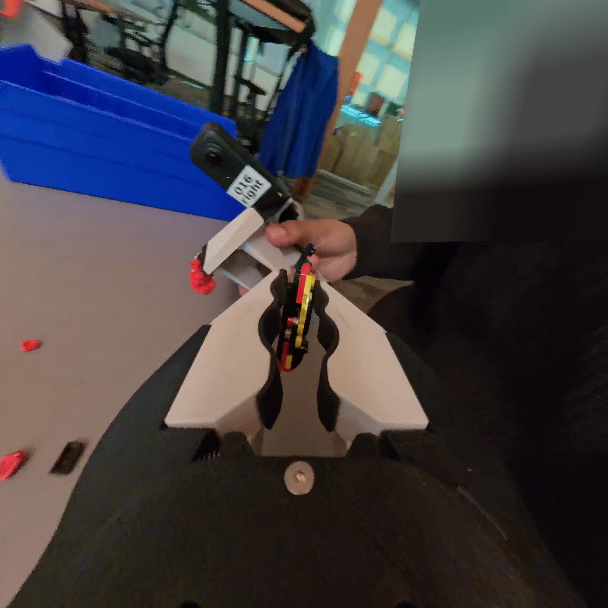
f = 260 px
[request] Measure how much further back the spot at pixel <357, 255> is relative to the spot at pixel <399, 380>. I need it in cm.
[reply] 23.5 cm
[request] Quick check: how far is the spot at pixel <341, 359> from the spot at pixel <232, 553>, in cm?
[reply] 5.2 cm
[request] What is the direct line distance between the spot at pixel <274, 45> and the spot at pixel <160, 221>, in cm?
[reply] 510.8 cm
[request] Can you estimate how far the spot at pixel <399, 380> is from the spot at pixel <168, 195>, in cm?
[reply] 39.1 cm
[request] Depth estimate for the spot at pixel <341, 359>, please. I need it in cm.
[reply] 8.2 cm
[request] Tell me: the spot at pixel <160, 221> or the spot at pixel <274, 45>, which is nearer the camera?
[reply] the spot at pixel <160, 221>
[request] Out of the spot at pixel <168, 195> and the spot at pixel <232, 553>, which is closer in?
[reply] the spot at pixel <232, 553>
